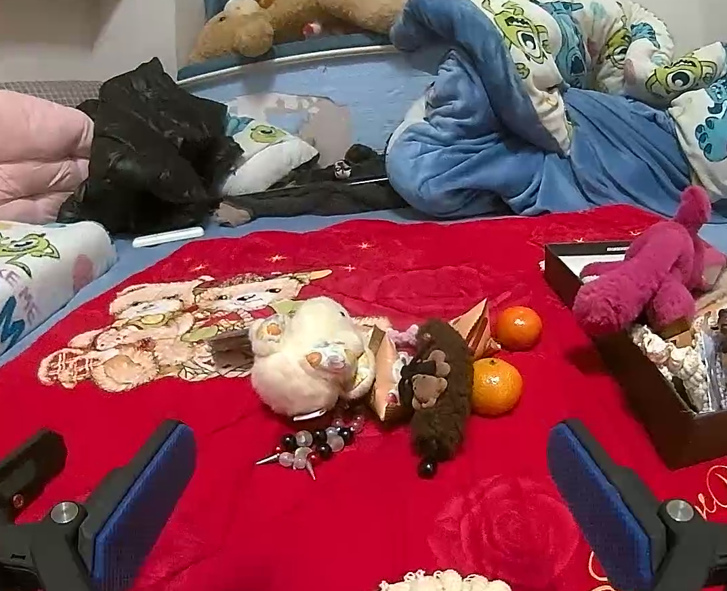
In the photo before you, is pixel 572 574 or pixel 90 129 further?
pixel 90 129

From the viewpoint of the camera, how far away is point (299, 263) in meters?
0.591

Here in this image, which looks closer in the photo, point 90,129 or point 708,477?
point 708,477

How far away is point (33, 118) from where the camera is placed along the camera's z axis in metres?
0.713

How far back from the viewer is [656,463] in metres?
0.174

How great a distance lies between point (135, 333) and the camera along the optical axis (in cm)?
39.4

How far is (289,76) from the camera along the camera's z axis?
1229mm

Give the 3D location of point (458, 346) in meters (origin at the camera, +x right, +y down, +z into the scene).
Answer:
(0.061, 0.033, 0.263)

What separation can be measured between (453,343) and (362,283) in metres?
0.244

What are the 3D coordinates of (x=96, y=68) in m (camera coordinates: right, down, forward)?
(-1.101, -0.933, 1.269)

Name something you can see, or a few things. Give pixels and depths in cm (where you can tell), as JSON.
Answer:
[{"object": "white plush toy", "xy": [308, 358], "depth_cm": 22.8}, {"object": "brown furry toy", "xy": [436, 390], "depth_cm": 21.7}, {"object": "magenta plush", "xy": [651, 270], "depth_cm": 23.6}, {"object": "bead string", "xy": [316, 442]}, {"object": "red blanket", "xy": [304, 551], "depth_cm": 16.1}, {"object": "black box", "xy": [704, 437], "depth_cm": 15.4}]

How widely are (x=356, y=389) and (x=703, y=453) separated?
0.210m

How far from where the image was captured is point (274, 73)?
1226 mm

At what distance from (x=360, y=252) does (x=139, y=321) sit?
1.070ft

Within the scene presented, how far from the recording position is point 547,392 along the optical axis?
257 mm

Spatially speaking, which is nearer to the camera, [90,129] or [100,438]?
[100,438]

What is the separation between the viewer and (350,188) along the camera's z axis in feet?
3.298

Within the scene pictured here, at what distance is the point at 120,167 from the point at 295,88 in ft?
2.281
